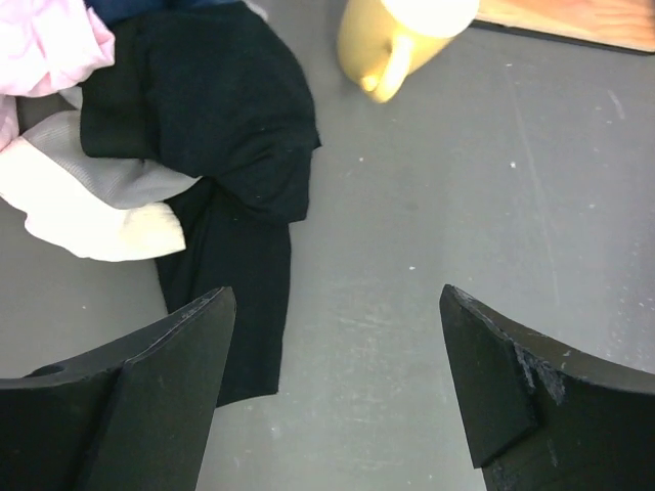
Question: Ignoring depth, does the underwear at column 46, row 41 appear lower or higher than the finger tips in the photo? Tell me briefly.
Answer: In the photo, the underwear at column 46, row 41 appears higher than the finger tips.

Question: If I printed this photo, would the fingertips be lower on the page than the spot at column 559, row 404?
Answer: No.

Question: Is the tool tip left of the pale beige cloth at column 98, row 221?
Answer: No.

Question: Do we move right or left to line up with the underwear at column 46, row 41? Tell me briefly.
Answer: The underwear at column 46, row 41? left.

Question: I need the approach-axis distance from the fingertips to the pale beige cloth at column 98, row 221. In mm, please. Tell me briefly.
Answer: Looks like 85 millimeters.

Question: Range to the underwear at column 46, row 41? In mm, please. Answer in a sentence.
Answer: It's 218 millimeters away.

